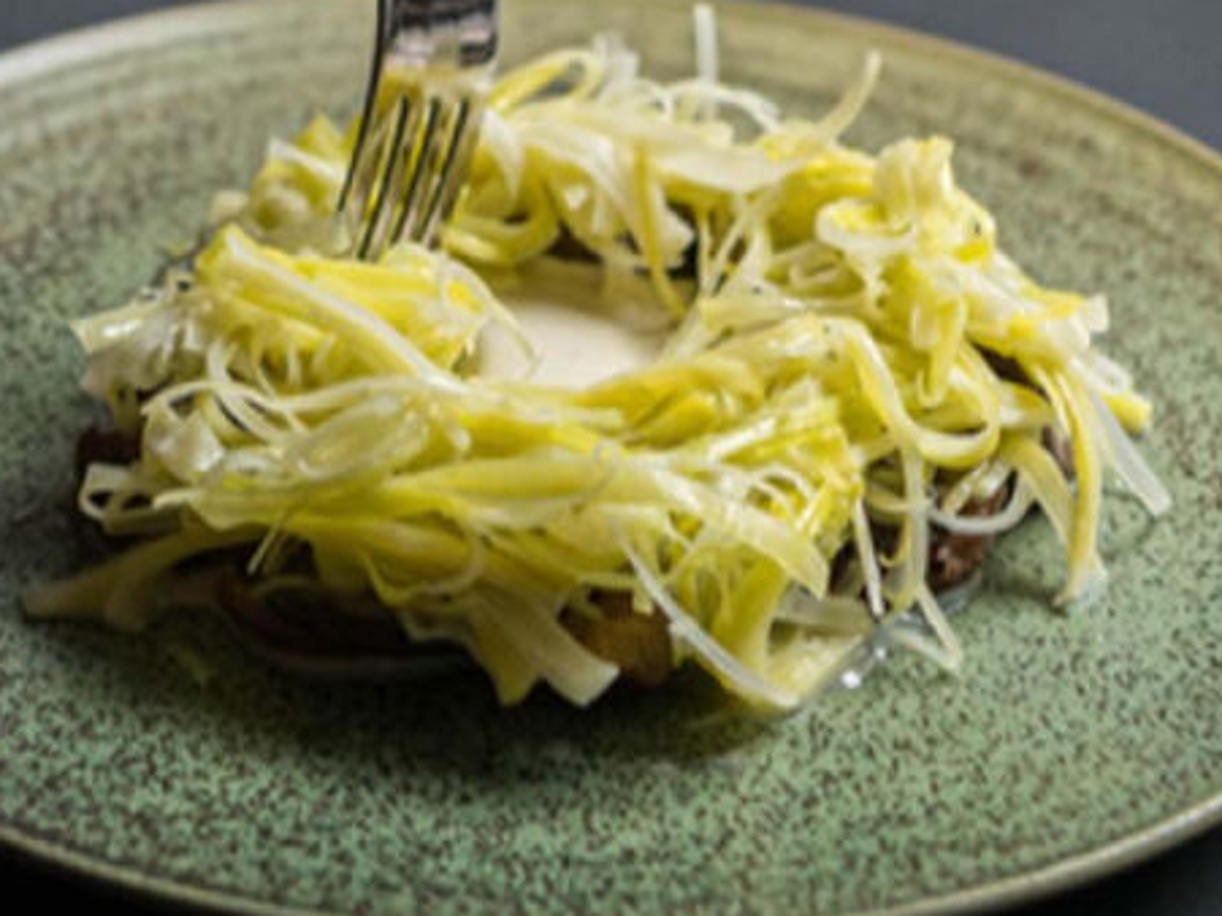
Q: Guess the length of the shredded vegetable nest at pixel (x=629, y=470).
A: 0.15 m
